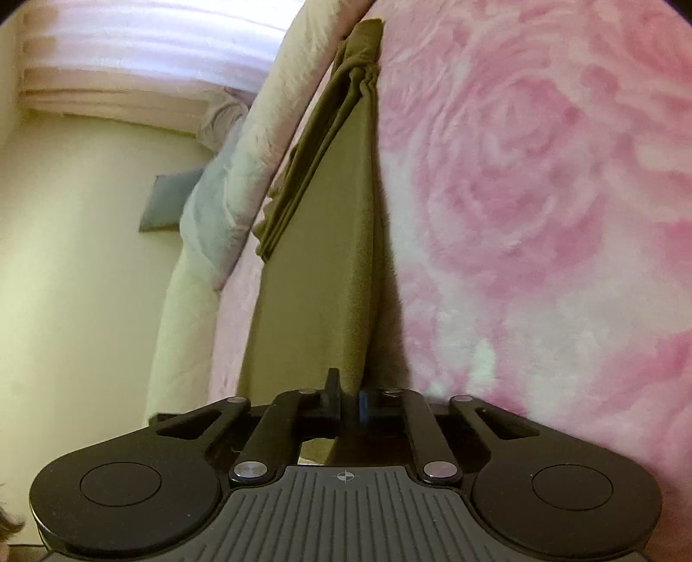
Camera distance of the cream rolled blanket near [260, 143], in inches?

The depth is 26.4 inches.

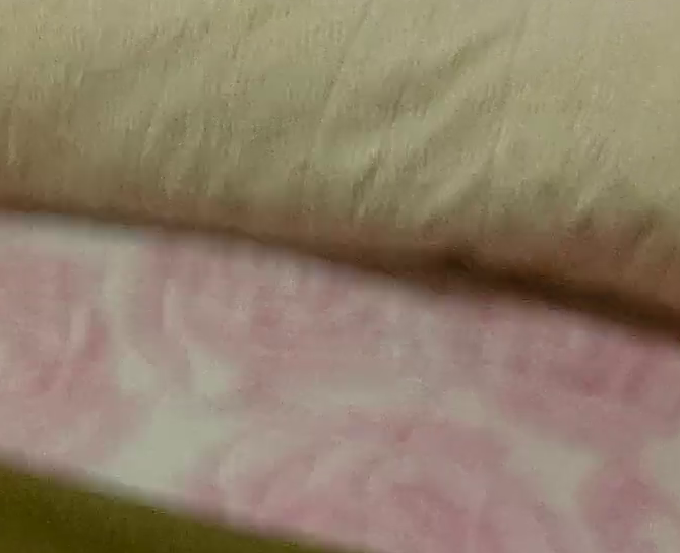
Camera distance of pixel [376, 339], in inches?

The depth is 11.1 inches.

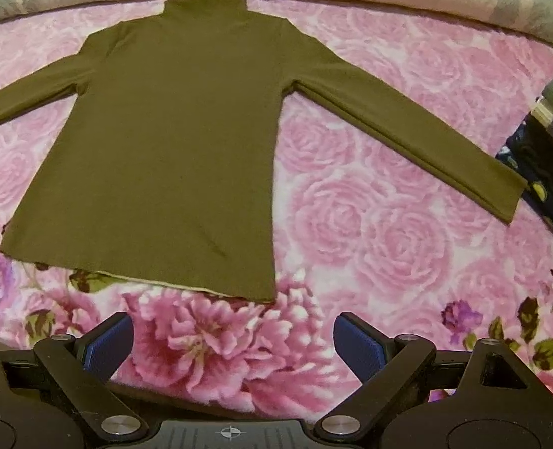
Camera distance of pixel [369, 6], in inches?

The depth is 27.2 inches.

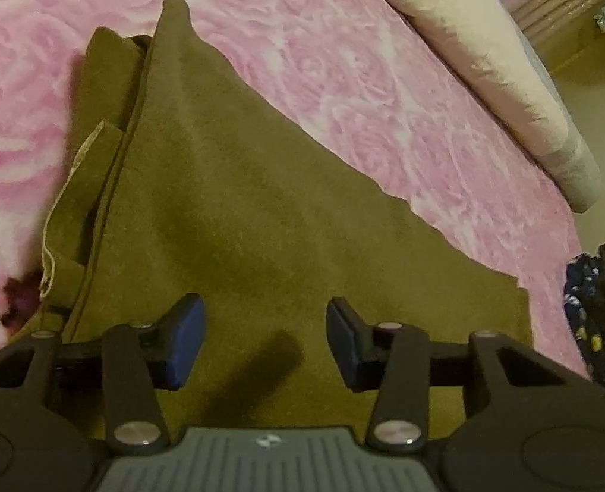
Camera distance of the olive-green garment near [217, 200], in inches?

The depth is 6.9 inches.

